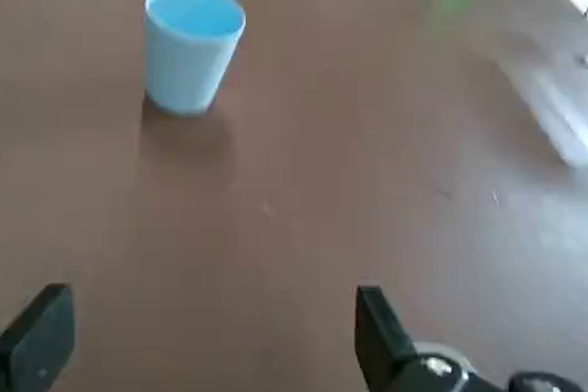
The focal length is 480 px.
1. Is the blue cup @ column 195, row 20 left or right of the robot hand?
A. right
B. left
B.
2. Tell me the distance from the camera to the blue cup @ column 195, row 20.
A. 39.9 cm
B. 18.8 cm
A.
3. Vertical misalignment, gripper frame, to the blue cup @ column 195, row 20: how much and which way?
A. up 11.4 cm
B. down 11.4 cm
A.
